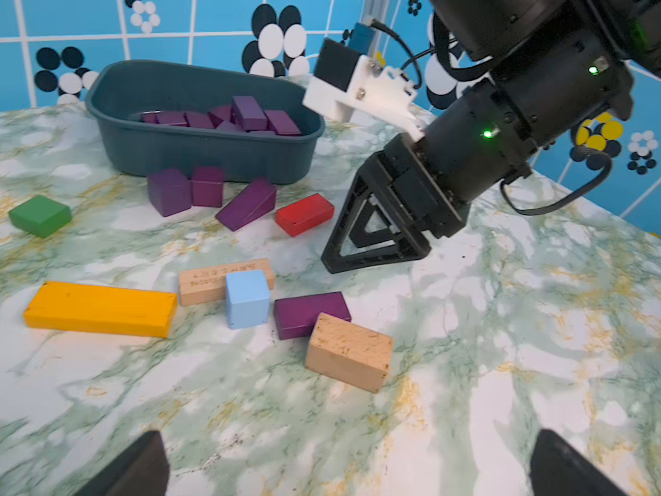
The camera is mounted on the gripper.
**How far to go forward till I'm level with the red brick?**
0.304 m

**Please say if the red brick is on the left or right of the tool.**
Left

